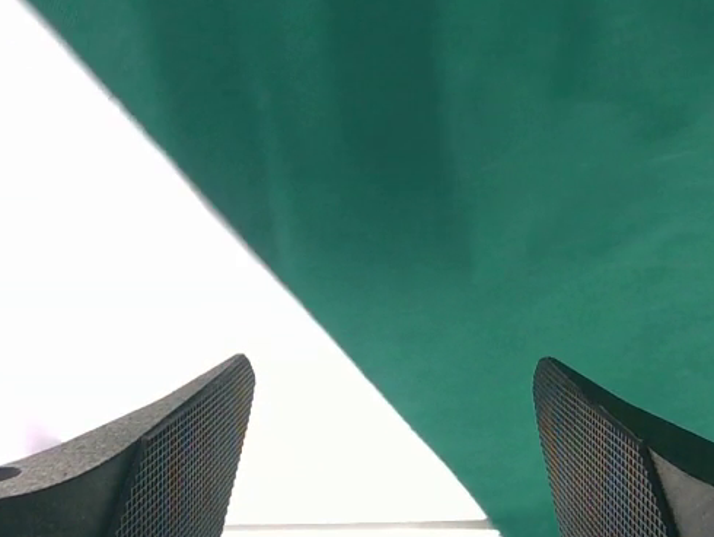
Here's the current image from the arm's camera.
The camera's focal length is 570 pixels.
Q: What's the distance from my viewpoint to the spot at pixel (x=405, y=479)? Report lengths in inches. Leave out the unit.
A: 9.5
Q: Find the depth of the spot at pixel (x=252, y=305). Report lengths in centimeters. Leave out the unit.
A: 18.9
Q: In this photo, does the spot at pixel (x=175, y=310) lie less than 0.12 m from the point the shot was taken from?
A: no
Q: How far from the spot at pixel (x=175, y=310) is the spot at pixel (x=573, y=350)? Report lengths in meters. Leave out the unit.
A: 0.135
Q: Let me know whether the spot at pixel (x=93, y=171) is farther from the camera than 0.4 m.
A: no
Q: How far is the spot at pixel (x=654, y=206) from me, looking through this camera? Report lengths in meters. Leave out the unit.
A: 0.155
